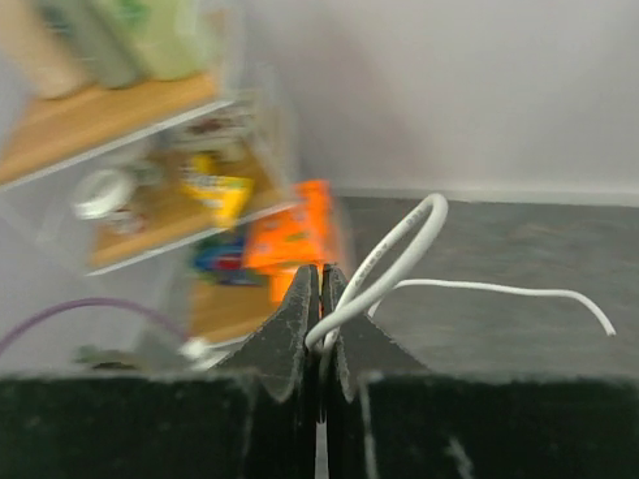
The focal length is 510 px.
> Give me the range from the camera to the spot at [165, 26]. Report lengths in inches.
approximately 18.6 inches
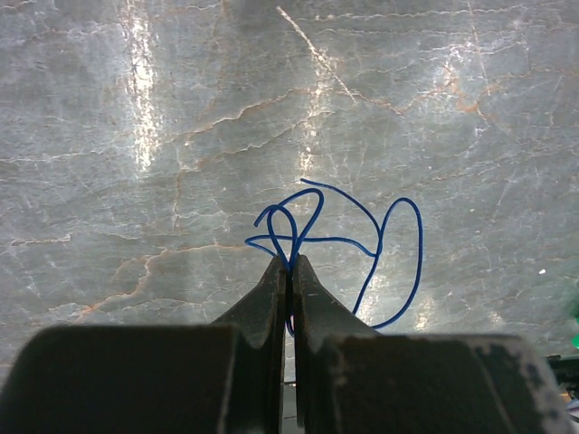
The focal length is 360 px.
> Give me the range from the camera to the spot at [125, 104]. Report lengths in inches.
approximately 7.3 inches
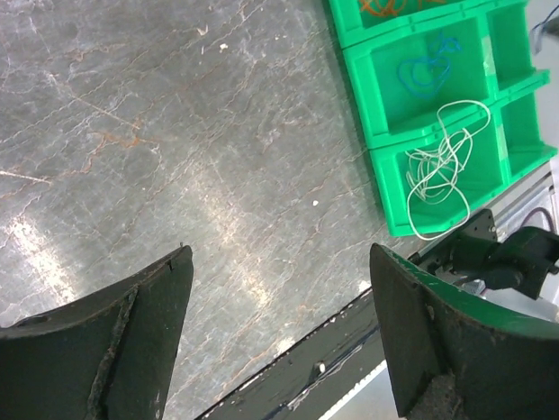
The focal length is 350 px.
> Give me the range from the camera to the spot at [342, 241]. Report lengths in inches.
approximately 18.2 inches
